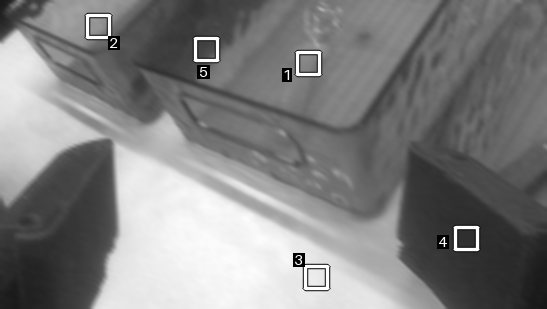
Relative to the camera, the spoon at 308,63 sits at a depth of 33.0 centimetres.
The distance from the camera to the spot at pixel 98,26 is 44.5 centimetres.
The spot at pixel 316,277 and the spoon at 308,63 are 15.1 centimetres apart.
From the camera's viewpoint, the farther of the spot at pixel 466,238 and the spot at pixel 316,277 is the spot at pixel 316,277.
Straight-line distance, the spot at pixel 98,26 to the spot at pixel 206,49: 18.4 centimetres.
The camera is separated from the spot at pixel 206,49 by 32.3 centimetres.
